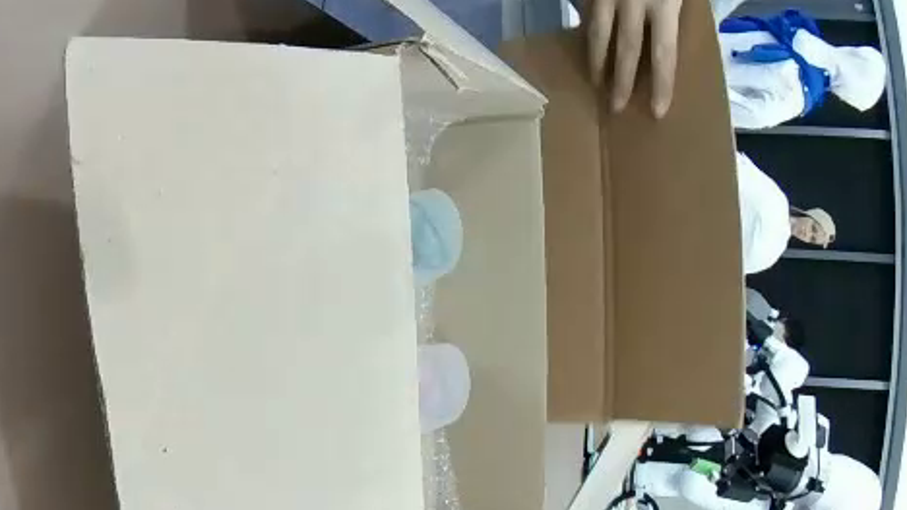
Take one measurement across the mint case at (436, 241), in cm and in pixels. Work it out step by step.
Real span ≈ 6.0 cm
Opposite edges: (433, 188), (439, 277)
Apparent span = √((439 - 433)² + (277 - 188)²) = 89 px
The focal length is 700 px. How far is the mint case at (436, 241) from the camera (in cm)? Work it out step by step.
Depth = focal length × real span / apparent span = 700 × 6.0 / 89 = 47.2 cm
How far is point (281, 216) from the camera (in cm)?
22.6
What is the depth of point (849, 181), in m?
3.725
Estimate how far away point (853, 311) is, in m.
3.798
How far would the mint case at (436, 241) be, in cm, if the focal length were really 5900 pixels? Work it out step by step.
Depth = focal length × real span / apparent span = 5900 × 6.0 / 89 = 397.8 cm
